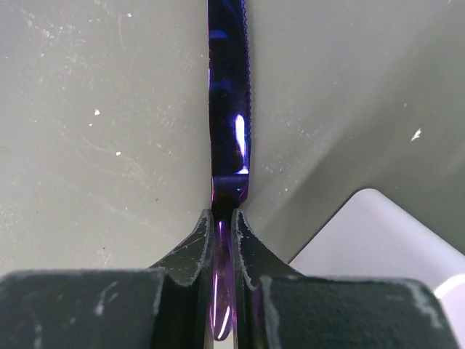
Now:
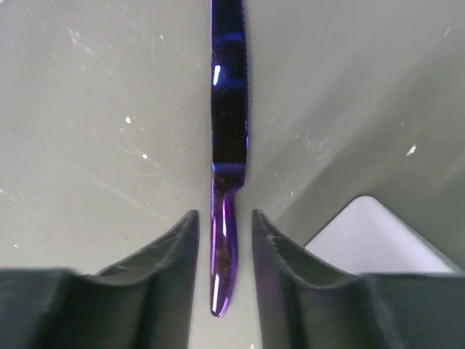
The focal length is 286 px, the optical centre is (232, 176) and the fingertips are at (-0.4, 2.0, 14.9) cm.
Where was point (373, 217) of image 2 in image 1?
[379, 211]
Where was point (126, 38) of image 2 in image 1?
[89, 19]
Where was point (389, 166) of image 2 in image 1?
[392, 154]
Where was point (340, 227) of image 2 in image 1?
[342, 224]
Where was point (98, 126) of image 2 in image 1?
[63, 122]
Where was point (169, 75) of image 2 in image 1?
[141, 60]
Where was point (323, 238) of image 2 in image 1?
[324, 236]
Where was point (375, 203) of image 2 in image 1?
[379, 196]
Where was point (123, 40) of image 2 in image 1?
[86, 21]
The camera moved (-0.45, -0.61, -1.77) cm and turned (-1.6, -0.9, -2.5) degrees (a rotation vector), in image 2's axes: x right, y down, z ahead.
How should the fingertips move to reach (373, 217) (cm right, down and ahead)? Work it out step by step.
Match in image 1: (379, 211)
Lens distortion: small
With the camera's turn undone = (379, 211) rotated by (1.6, 0.9, 2.5) degrees = (383, 210)
Parallax in x = 383 - 373 = 10 px
Pixels from centre = 383 - 232 = 151 px
Depth = (focal length * move right - pixels from centre * move ahead) / parallax = (286 * (-0.45) - 151 * (-1.77)) / 10 = (-128.7 - (-267.27)) / 10 = 138.57 / 10 = 13.9 cm
Right of the camera = (x - centre x) * depth / focal length = (373 - 232) * 13.9 / 286 = 6.9 cm
Down from the camera = (y - centre y) * depth / focal length = (217 - 176) * 13.9 / 286 = 2.0 cm
From the fingertips = (right, down, depth) - fingertips = (6.9, 2.0, 13.9) - (-0.4, 2.0, 14.9) = (7.3, 0.0, -1.0) cm
Would the fingertips close on that exact spot? no
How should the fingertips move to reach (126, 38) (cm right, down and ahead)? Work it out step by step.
Match in image 1: (89, 19)
Lens distortion: small
With the camera's turn undone = (89, 19) rotated by (1.6, 0.9, 2.5) degrees = (100, 4)
Parallax in y = 4 - 38 = -34 px
Pixels from centre = 4 - 176 = -172 px
Depth = (focal length * move down - pixels from centre * move ahead) / parallax = (286 * (-0.61) - (-172) * (-1.77)) / (-34) = (-174.46 - 304.44) / (-34) = -478.9 / (-34) = 14.1 cm
Right of the camera = (x - centre x) * depth / focal length = (126 - 232) * 14.1 / 286 = -5.2 cm
Down from the camera = (y - centre y) * depth / focal length = (38 - 176) * 14.1 / 286 = -6.8 cm
From the fingertips = (right, down, depth) - fingertips = (-5.2, -6.8, 14.1) - (-0.4, 2.0, 14.9) = (-4.8, -8.8, -0.8) cm
Would the fingertips close on that exact spot? no
